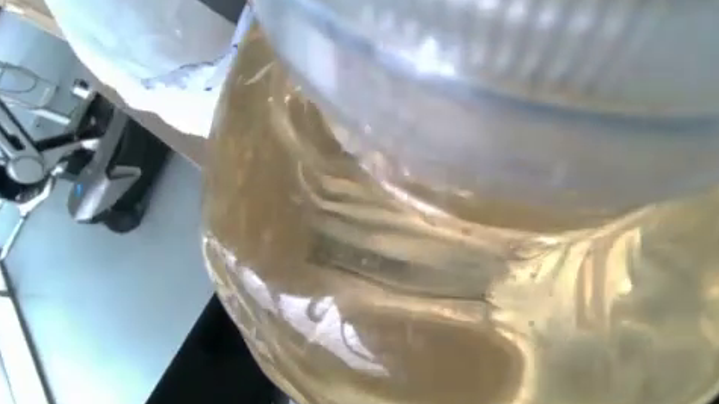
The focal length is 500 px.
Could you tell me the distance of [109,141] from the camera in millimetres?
1871

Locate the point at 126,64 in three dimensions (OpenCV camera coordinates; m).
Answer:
(-0.211, -0.125, 0.465)

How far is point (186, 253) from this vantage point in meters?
1.729

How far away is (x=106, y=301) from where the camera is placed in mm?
1944

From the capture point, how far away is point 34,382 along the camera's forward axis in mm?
2050

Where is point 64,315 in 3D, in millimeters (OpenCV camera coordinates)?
(-1251, 484, 2121)

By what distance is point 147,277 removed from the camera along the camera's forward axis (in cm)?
182.8

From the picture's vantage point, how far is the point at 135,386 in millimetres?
1646

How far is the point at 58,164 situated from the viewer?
191.9cm

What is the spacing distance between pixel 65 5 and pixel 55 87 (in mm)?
2702

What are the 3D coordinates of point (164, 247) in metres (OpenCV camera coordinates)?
(-0.711, 0.168, 1.829)

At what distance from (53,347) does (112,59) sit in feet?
6.760

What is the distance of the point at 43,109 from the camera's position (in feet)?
8.634

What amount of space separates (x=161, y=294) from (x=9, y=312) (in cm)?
119.3

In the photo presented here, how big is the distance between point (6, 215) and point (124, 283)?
143.2 centimetres

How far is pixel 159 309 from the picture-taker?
171.5 centimetres

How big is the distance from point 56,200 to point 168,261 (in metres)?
1.221
